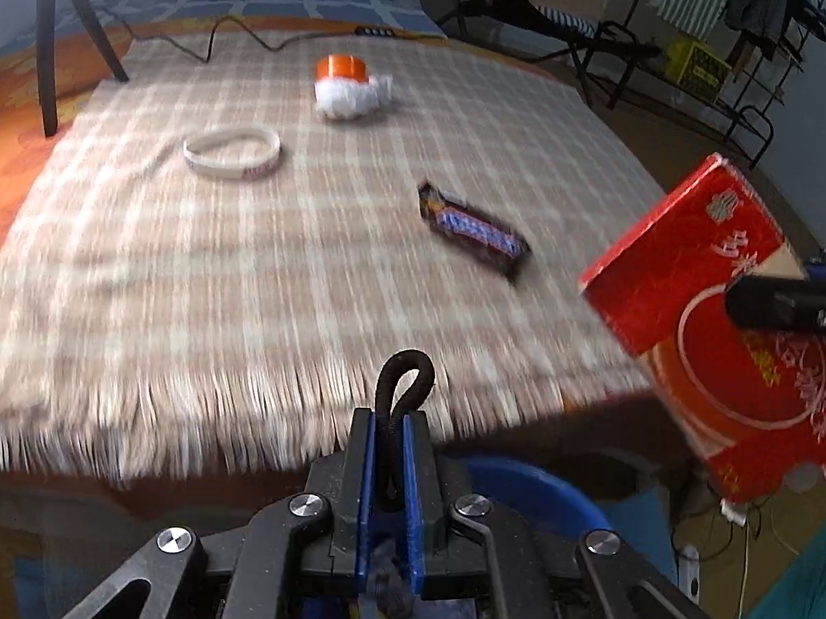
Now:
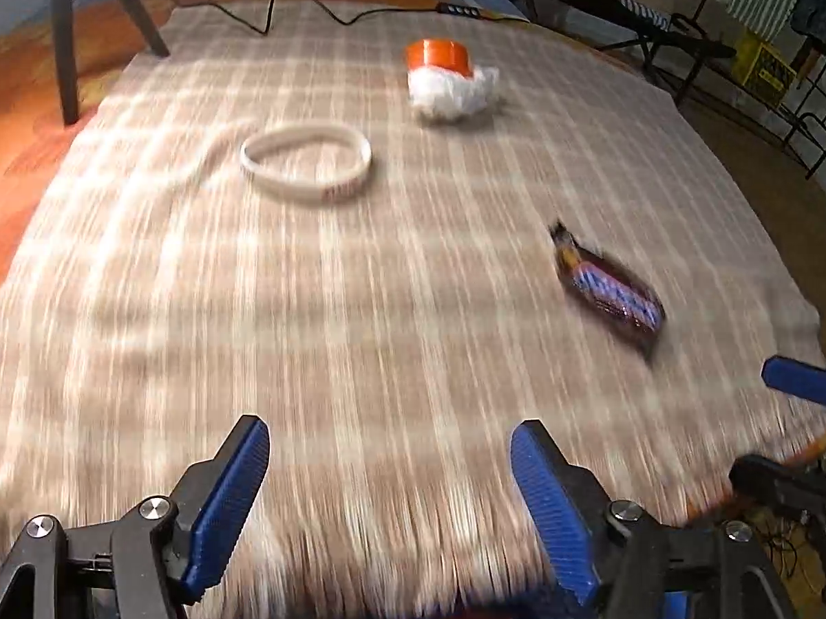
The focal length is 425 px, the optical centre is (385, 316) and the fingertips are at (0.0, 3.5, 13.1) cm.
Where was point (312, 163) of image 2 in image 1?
[237, 154]
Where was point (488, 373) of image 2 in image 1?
[362, 287]
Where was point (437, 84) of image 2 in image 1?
[336, 91]
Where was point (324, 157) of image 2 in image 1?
[246, 150]
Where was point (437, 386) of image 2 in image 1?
[321, 295]
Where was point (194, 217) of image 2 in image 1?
[149, 194]
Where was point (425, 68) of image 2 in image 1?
[328, 79]
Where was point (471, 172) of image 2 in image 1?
[361, 155]
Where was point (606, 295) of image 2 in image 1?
[465, 231]
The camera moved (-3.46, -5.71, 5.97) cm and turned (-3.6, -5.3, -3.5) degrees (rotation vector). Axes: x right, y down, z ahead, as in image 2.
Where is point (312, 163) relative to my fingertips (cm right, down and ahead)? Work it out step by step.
Match in image 1: (237, 154)
Lens distortion: too large to triangulate
Depth by eye: about 22.8 cm
Right of the camera: about -4.2 cm
Down from the camera: about -8.7 cm
Offset = (right, down, depth) - fingertips = (-4.2, -8.7, 22.8) - (0.0, 3.5, 13.1) = (-4.2, -12.2, 9.7) cm
Between the fingers? no
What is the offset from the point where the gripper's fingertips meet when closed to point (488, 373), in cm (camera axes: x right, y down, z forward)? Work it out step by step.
Match in image 1: (362, 287)
Lens distortion: small
With the camera's turn undone = (362, 287) rotated by (3.6, 5.3, 3.5) degrees = (404, 260)
Shift in y = 260 - 373 = -113 px
Pixels from centre = 260 - 316 = -56 px
Depth = (focal length * move down - pixels from centre * move ahead) / shift = (425 * (-5.71) - (-56) * 5.97) / (-113) = (-2426.75 - (-334.32)) / (-113) = -2092.43 / (-113) = 18.5 cm
Right of the camera = (x - centre x) * depth / focal length = (488 - 385) * 18.5 / 425 = 4.5 cm
Down from the camera = (y - centre y) * depth / focal length = (373 - 316) * 18.5 / 425 = 2.5 cm
Offset = (right, down, depth) - fingertips = (4.5, 2.5, 18.5) - (0.0, 3.5, 13.1) = (4.5, -1.0, 5.4) cm
Between the fingers? no
